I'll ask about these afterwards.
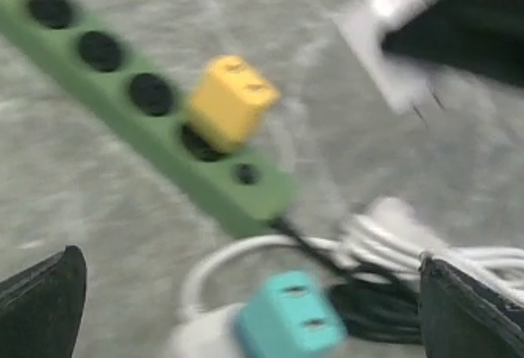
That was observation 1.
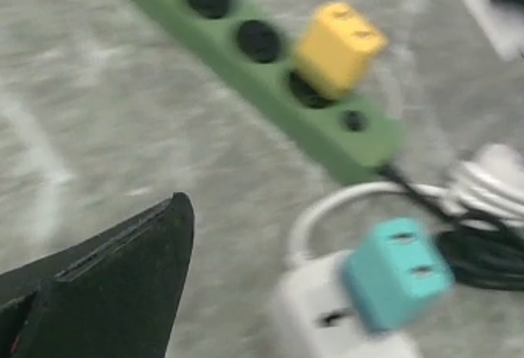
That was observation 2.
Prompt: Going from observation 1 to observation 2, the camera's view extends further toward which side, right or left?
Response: left

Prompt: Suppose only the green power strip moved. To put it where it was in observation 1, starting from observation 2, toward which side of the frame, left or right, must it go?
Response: left

